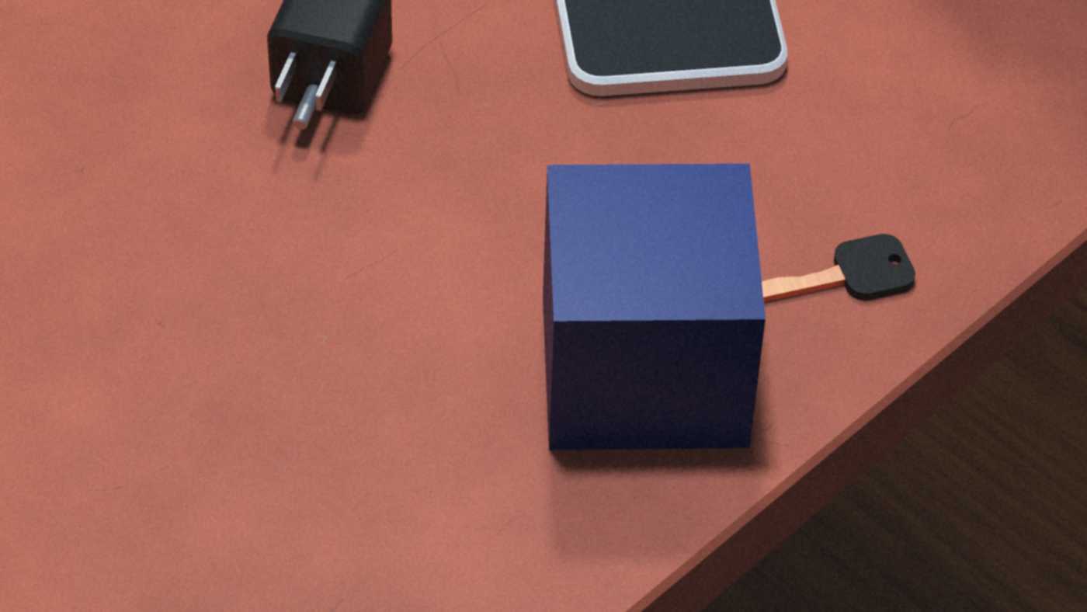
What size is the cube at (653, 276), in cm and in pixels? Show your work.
True size ≈ 7.9 cm
Opposite edges: (652, 164), (655, 448)
Size in the image = √((655 - 652)² + (448 - 164)²) = 284 px
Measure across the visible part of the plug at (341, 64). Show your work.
True size ≈ 3.5 cm
Opposite edges: (269, 64), (383, 64)
Size in the image = 383 - 269 = 114 px
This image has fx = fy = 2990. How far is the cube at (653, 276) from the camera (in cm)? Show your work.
Distance from the camera = focal length × true size / size in the image = 2990 × 7.9 / 284 = 83.2 cm
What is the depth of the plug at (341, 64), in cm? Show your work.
Distance from the camera = focal length × true size / size in the image = 2990 × 3.5 / 114 = 91.8 cm
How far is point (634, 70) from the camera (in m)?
0.925
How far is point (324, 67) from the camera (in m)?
0.906
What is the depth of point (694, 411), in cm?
82.8
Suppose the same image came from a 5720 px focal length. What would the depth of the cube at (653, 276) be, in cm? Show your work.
Distance from the camera = focal length × true size / size in the image = 5720 × 7.9 / 284 = 159.1 cm
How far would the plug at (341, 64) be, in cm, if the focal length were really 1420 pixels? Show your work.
Distance from the camera = focal length × true size / size in the image = 1420 × 3.5 / 114 = 43.6 cm
